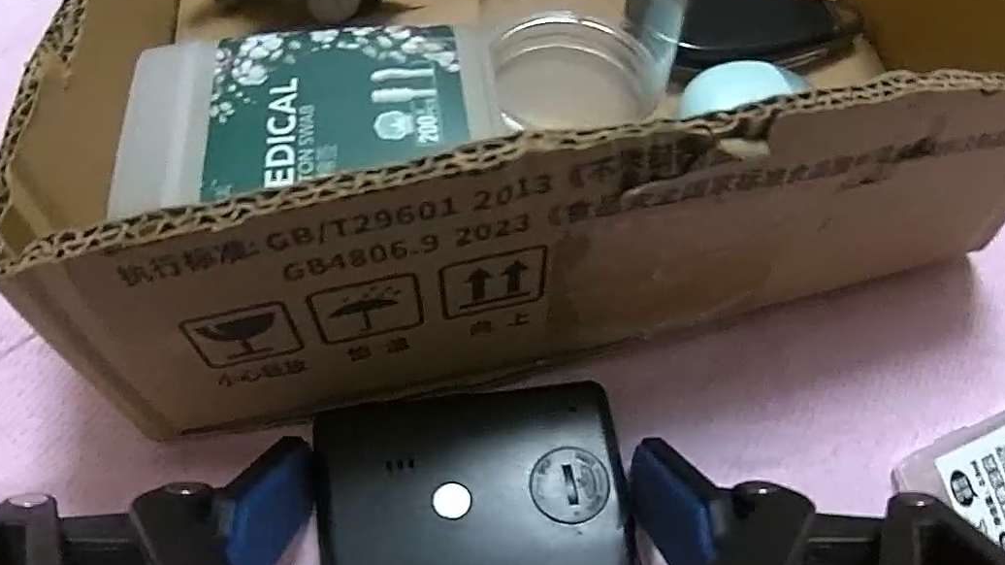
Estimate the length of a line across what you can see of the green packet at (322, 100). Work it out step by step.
Real size ≈ 6.0 cm
Edges: (207, 122), (486, 69)
Size in pixels = √((486 - 207)² + (122 - 69)²) = 284 px
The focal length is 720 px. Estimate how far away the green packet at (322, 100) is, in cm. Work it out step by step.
Depth = focal length · real size / size in pixels = 720 · 6.0 / 284 = 15.2 cm
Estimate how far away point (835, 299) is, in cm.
18.2
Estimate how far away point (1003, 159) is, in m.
0.14
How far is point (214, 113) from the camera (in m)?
0.14
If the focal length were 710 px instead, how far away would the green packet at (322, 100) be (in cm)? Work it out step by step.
Depth = focal length · real size / size in pixels = 710 · 6.0 / 284 = 15.0 cm
